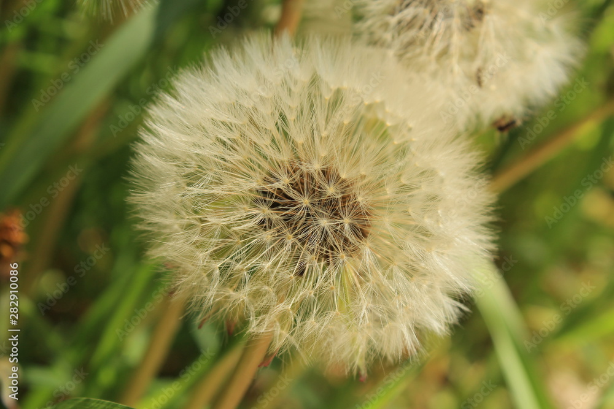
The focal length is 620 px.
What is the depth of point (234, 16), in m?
0.110
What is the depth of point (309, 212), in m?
0.074
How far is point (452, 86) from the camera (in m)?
0.088
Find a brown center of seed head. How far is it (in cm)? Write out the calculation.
Location: (315, 211)
Edge pixels: (260, 187), (368, 235)
Size in pixels = sqrt((368 - 260)^2 + (235 - 187)^2) = 118 px
Real size ≈ 1.4 cm
Distance = focal length * real size / size in pixels = 620 * 1.4 / 118 = 7.4 cm
